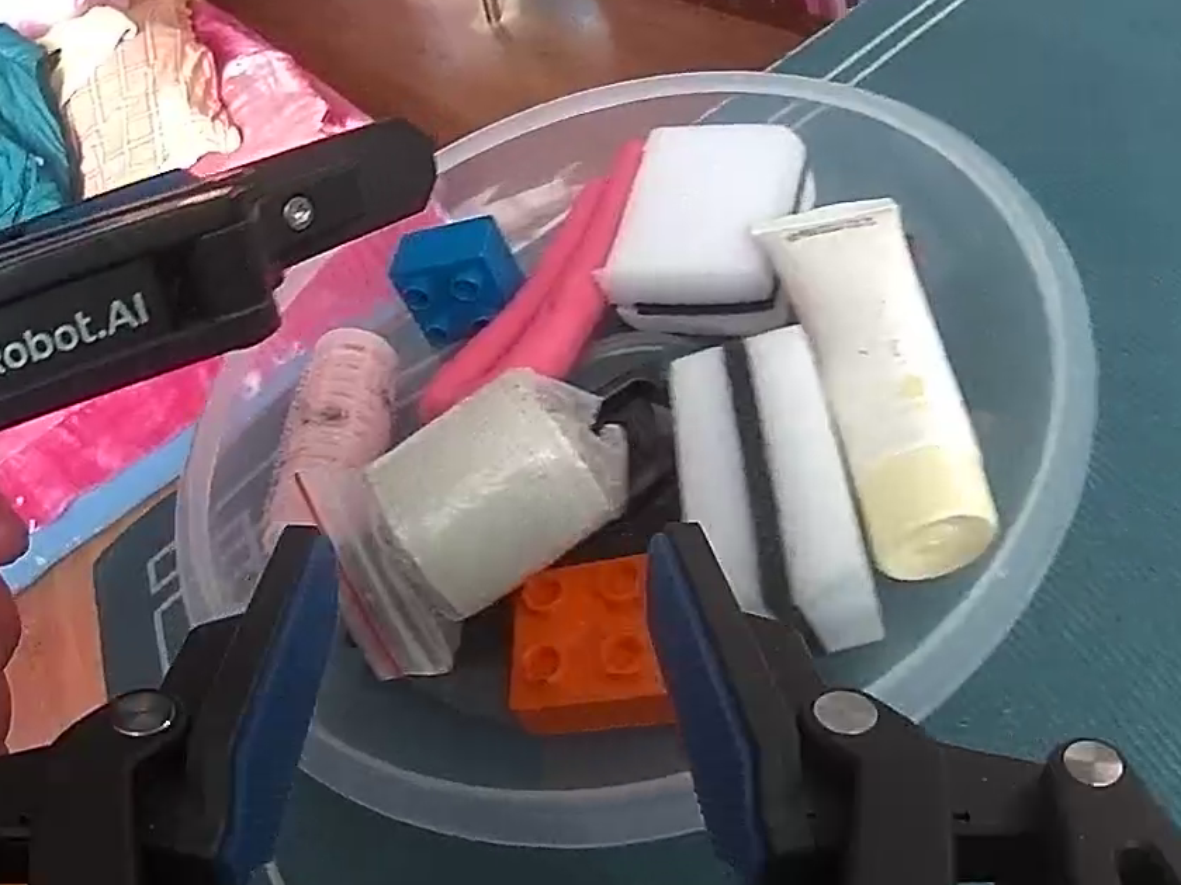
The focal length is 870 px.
[request] Looking from the camera, where would a wedge on the white tube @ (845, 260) stop it from drifting sideways into the bagged gauze roll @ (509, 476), left or right?
[reply] left
[request] If the white tube slides left in the image, does the sideways gap between it and the bagged gauze roll get smaller?
[reply] yes
[request] If pixel rows were numbered from the bottom of the photo upward, which of the bagged gauze roll or the white tube would sit on a lower-numbered row?
[reply] the bagged gauze roll
